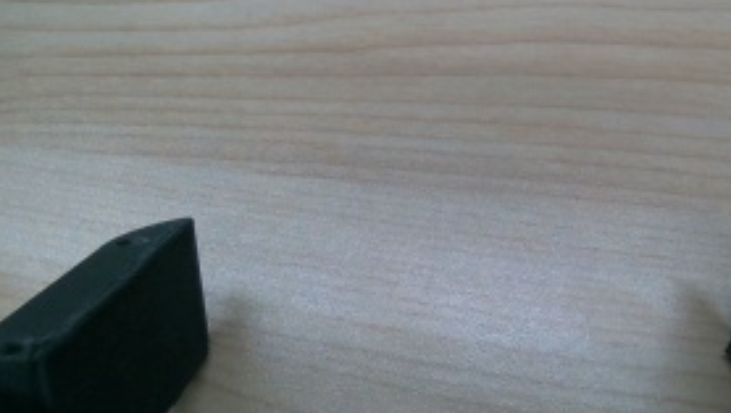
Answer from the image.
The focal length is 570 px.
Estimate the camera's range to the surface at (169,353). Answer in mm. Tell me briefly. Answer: It's about 77 mm away.
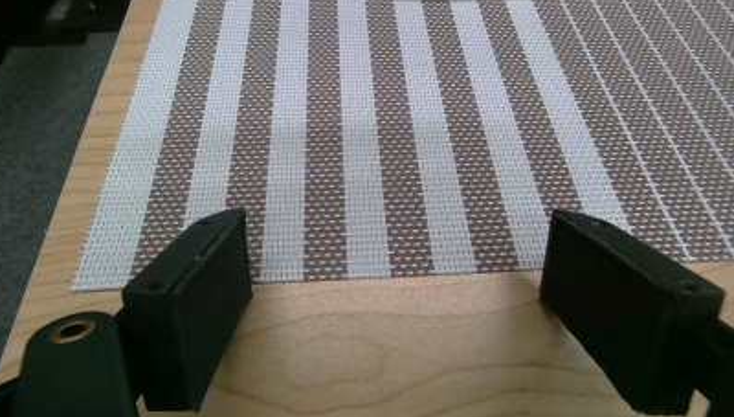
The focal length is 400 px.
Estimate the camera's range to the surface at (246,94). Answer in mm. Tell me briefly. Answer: It's about 134 mm away.
